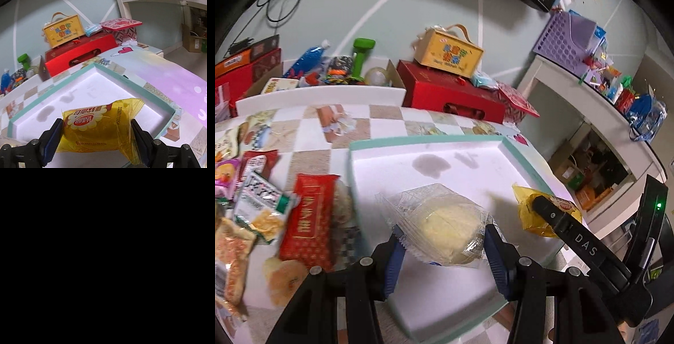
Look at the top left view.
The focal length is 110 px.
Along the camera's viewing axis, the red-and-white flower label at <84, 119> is 91 mm out.
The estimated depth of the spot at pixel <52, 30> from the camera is 473 mm.
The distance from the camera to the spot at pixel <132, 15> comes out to 746 mm.
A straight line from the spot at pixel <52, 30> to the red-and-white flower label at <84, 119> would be 549 mm long.
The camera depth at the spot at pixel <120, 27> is 468 mm.
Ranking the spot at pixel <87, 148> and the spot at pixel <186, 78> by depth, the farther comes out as the spot at pixel <186, 78>.
